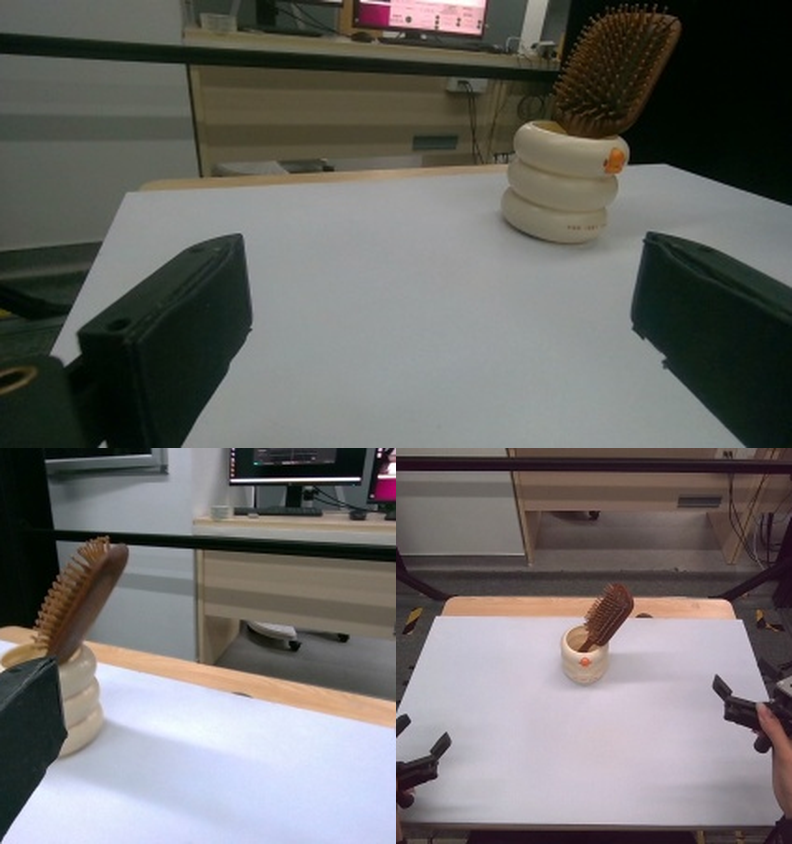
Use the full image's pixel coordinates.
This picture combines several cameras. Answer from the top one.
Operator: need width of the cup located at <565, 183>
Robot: 9.6 centimeters
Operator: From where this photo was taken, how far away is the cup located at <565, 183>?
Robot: 35.9 centimeters
